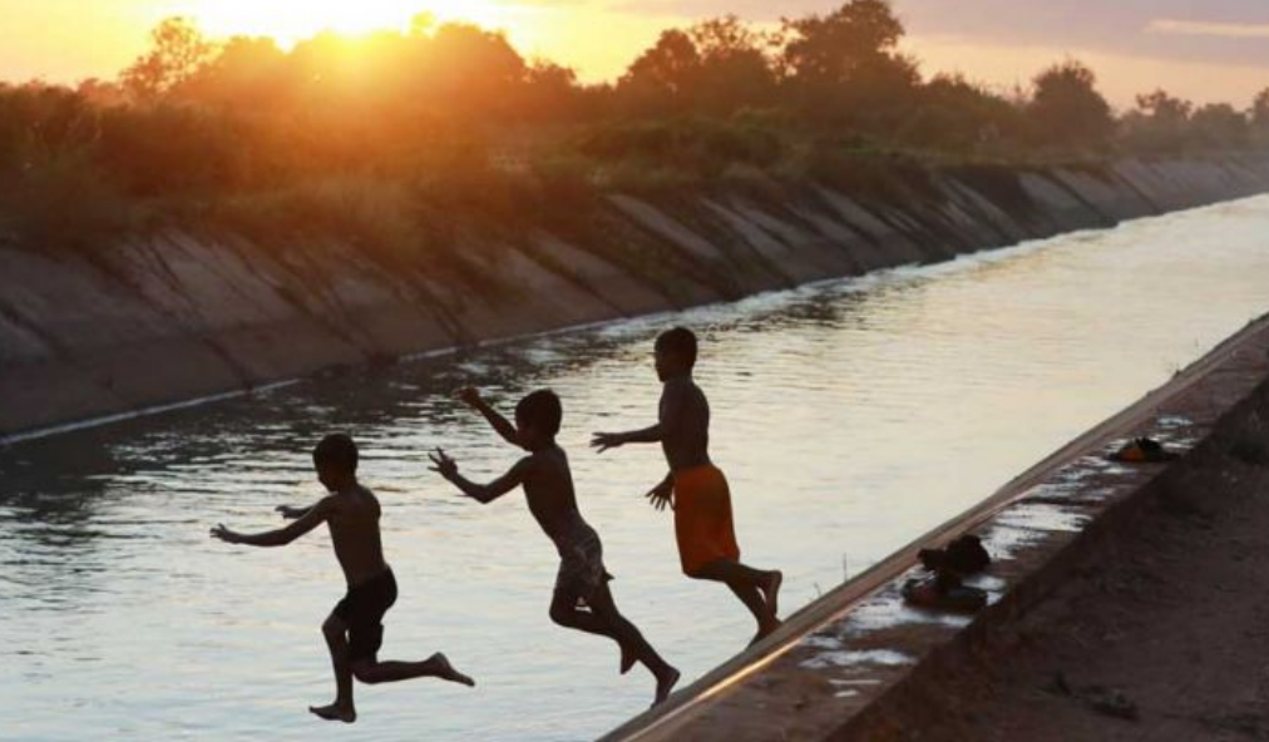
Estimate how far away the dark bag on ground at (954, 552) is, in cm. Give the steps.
Endpoints: (924, 569), (985, 548)
Real span ≈ 24.2 cm
Span in the image = √((985 - 924)² + (569 - 548)²) = 65 px
Focal length ≈ 2270 px
Depth = focal length × real span / span in the image = 2270 × 24.2 / 65 = 845.1 cm
